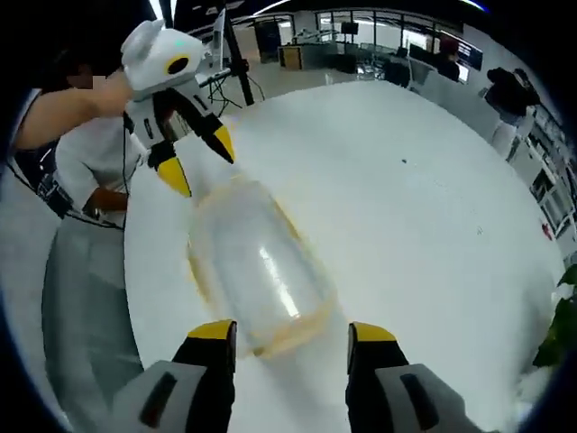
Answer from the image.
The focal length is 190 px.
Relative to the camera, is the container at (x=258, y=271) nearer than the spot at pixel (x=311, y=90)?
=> Yes.
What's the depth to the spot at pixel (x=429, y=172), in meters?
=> Approximately 0.292 m.
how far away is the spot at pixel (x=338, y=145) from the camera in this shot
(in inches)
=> Approximately 13.8 in.
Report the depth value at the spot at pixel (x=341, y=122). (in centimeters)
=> Approximately 40.4 cm.
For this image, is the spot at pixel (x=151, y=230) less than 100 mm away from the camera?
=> No.
